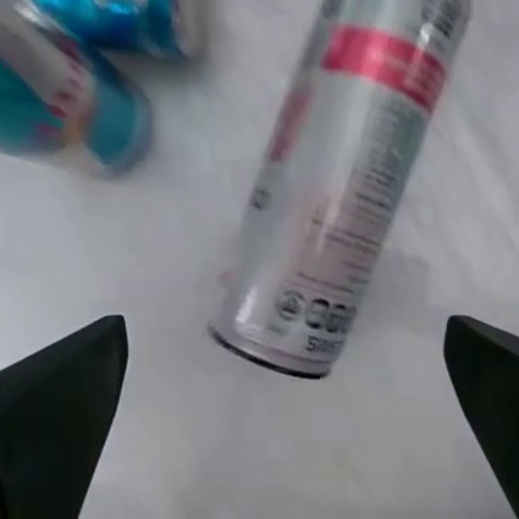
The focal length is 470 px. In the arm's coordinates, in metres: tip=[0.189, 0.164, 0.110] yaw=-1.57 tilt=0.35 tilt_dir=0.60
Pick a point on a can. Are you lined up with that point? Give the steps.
Can: at (384, 42)
Where the gripper would land: (313, 296)
Offset right in the picture ≈ 0.023 m
Offset up in the picture ≈ 0.089 m
Picture right, in the arm's axes = (cos(yaw), sin(yaw)) = (cos(-1.57), sin(-1.57)) = (0.001, -1.000)
Picture up, in the arm's axes = (-sin(yaw), cos(yaw)) = (1.000, 0.001)
Move = offset right × picture right + offset up × picture up = 0.023 × (0.001, -1.000) + 0.089 × (1.000, 0.001) = (0.089, -0.023) m
New position = tip + move = (0.189, 0.164) + (0.089, -0.023) = (0.278, 0.141) m
Length of the move = √(0.089² + (-0.023)²) = 0.092 m
Lined up (within 0.02 m)? 0.092 ≥ 0.02, so no
